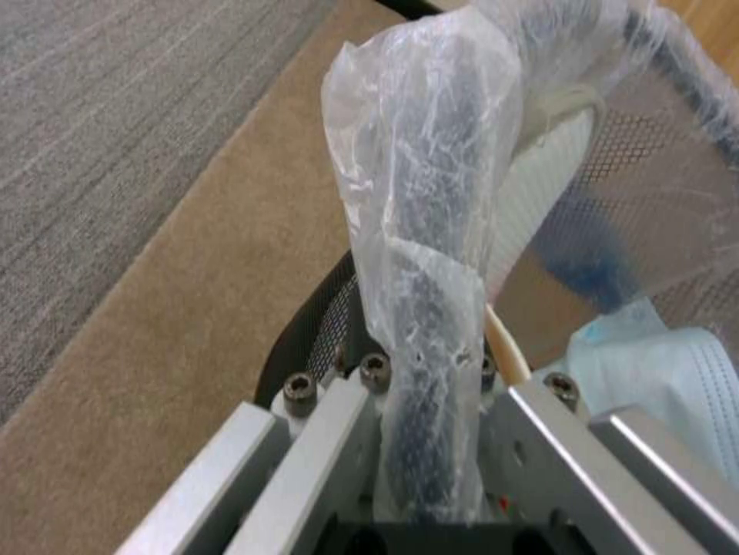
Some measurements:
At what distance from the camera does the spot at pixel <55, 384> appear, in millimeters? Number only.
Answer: 353
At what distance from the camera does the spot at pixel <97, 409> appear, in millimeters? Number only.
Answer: 353
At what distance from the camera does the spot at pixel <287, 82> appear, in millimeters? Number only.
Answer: 685
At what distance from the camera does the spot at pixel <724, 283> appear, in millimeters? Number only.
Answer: 174
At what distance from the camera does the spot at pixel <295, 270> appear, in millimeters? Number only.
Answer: 493
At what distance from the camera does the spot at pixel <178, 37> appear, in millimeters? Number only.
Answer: 661
